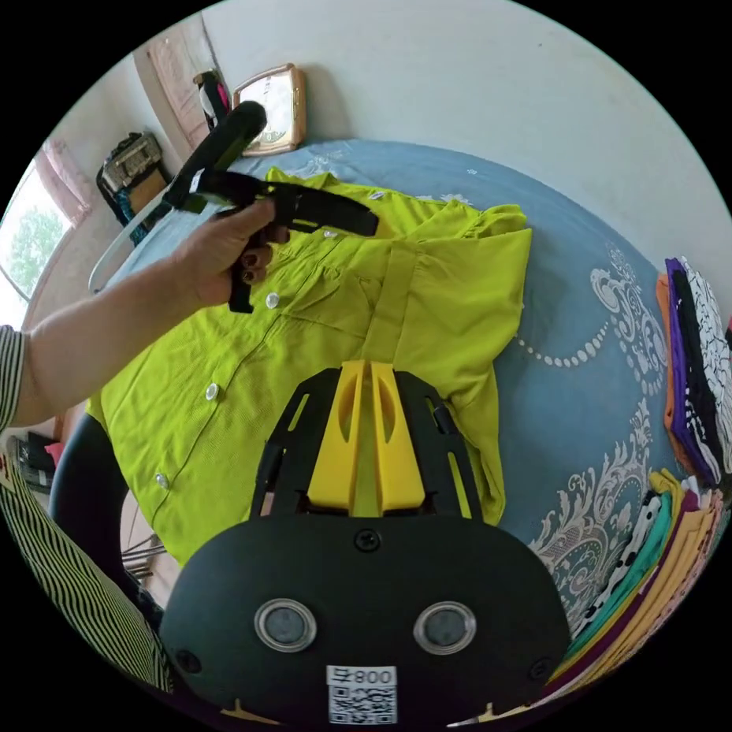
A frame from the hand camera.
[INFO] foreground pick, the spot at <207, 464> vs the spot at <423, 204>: The spot at <207, 464>.
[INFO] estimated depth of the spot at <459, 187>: 34.3cm.
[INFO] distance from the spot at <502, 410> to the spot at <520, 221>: 27.4cm.
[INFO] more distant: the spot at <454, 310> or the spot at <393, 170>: The spot at <393, 170>.
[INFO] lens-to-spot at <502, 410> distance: 19.7cm.
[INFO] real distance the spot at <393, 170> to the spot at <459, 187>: 16.0cm.
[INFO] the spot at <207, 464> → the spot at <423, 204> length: 50.6cm.
